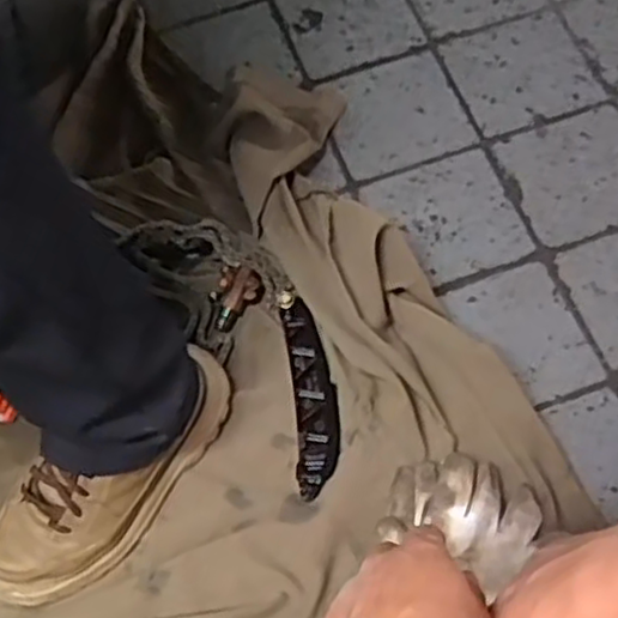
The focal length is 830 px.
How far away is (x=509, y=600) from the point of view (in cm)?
43.1

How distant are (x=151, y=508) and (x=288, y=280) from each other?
0.846 feet

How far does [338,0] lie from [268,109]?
19.5cm

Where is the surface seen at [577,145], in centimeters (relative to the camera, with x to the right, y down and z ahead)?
(28.2, -16.9, 89.8)

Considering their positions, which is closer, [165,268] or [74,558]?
[74,558]

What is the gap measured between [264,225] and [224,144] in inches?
4.37

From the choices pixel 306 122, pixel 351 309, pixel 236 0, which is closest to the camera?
pixel 351 309

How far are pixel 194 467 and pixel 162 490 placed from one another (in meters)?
0.037

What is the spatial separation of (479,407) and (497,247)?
186 mm

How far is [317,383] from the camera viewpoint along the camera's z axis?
787 millimetres

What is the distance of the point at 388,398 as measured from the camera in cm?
76.2

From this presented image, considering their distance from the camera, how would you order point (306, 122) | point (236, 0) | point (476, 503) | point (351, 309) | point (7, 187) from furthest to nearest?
1. point (236, 0)
2. point (306, 122)
3. point (351, 309)
4. point (476, 503)
5. point (7, 187)

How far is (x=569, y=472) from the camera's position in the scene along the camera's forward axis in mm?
733

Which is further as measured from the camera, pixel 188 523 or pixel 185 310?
pixel 185 310

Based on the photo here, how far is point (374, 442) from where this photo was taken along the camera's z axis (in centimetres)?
74.8

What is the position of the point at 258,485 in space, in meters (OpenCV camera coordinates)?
(-0.047, 0.163, 0.755)

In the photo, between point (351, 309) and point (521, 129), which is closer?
point (351, 309)

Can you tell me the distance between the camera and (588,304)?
81.6 cm

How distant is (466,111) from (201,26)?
1.076ft

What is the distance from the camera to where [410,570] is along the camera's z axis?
0.426 meters

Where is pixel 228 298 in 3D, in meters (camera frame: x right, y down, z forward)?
(-0.080, -0.008, 0.832)

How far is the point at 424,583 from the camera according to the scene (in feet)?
1.365

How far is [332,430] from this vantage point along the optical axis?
763mm
